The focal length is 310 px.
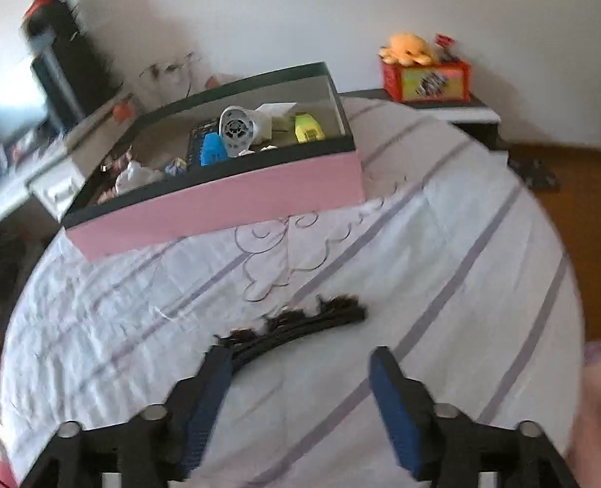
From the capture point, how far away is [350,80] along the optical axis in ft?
3.873

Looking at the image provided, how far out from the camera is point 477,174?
22.2cm

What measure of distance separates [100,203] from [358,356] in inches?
9.21

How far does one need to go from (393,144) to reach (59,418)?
1.198 ft

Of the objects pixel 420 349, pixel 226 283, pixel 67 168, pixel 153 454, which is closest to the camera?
pixel 153 454

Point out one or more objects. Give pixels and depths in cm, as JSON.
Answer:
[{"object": "orange plush", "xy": [409, 46], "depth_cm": 89.3}]

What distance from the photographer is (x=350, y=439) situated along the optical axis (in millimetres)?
117

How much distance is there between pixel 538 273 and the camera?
0.150 meters

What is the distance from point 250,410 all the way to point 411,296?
10.6 cm

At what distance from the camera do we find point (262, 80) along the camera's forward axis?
0.365 metres

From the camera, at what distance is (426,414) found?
71mm

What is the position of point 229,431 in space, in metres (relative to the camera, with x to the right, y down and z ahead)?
(-0.036, 0.094, 0.132)

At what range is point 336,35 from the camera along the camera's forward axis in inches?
40.81

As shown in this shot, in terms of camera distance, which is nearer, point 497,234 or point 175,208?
point 497,234

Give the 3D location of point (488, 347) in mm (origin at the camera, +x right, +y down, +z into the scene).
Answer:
(97, 50, 130)

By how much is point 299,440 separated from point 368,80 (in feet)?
4.454

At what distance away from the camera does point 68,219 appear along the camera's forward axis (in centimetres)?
23.0

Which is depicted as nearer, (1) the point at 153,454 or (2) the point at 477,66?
(1) the point at 153,454
